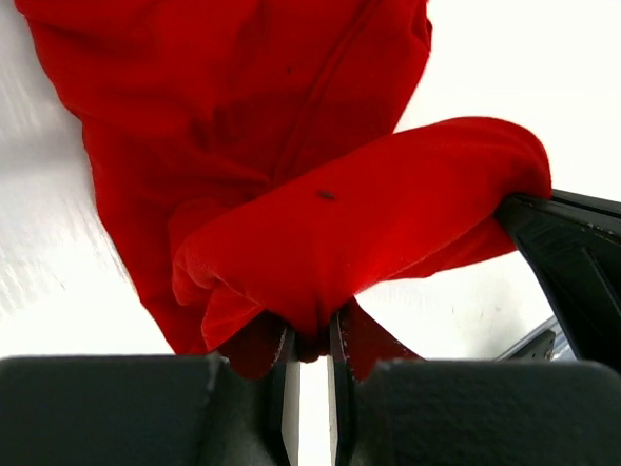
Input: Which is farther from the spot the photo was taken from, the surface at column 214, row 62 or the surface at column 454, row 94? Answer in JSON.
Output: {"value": "surface at column 454, row 94"}
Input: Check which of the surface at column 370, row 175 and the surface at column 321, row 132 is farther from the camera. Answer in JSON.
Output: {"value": "surface at column 321, row 132"}
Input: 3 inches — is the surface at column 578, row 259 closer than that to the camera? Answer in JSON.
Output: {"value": false}
